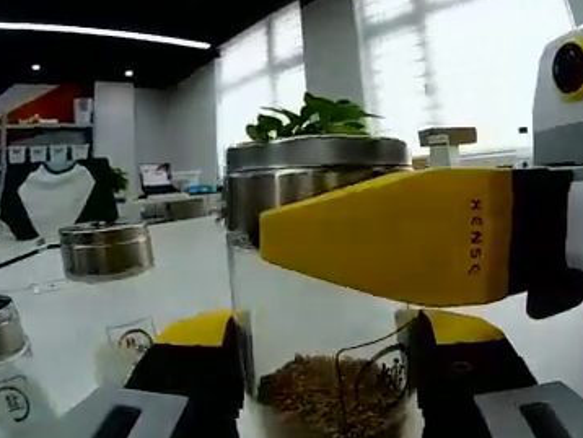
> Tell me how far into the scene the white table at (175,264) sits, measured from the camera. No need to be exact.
Roughly 23 inches
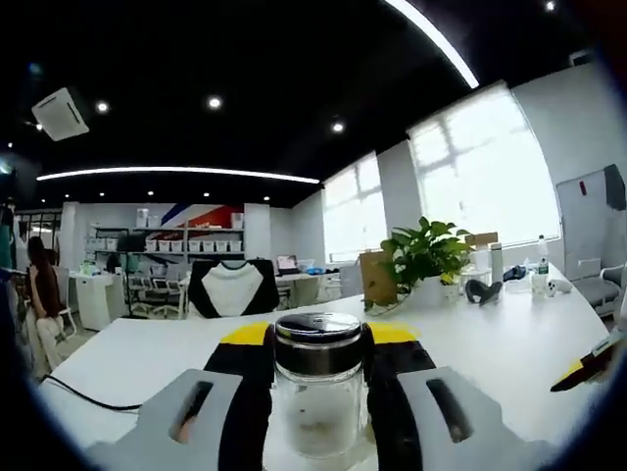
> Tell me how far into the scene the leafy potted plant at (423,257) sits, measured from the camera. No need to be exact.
Roughly 29 inches
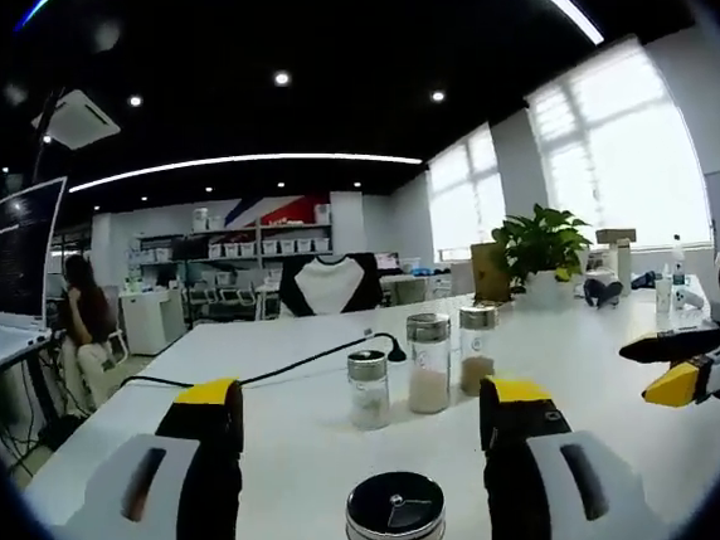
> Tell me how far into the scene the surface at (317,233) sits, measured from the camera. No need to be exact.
Roughly 204 inches
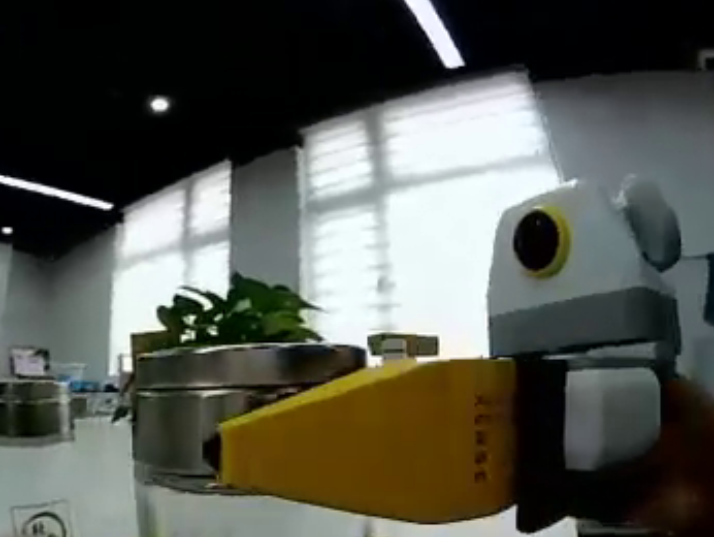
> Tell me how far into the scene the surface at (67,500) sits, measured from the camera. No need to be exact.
Roughly 5 inches
